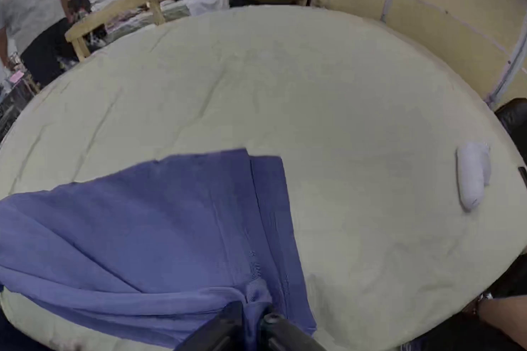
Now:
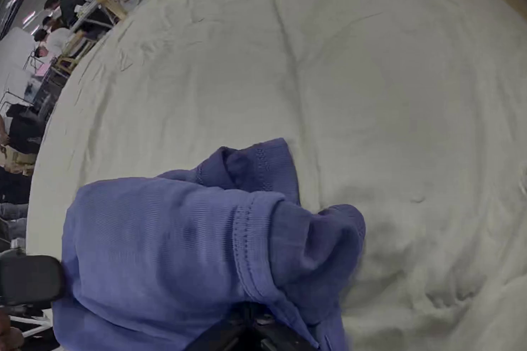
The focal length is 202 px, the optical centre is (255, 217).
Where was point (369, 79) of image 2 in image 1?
[108, 145]
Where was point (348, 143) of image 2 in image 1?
[84, 179]
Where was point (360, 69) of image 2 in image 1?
[109, 140]
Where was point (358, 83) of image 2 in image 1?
[103, 149]
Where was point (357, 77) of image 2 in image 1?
[105, 145]
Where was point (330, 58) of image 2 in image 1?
[103, 136]
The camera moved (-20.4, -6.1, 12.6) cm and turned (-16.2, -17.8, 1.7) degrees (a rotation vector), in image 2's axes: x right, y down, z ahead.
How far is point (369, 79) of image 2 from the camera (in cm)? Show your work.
Match in image 1: (108, 145)
Lens distortion: too large to triangulate
Estimated depth: about 9.9 cm
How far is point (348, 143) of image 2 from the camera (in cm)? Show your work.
Match in image 1: (84, 179)
Lens distortion: too large to triangulate
Estimated depth: about 10.2 cm
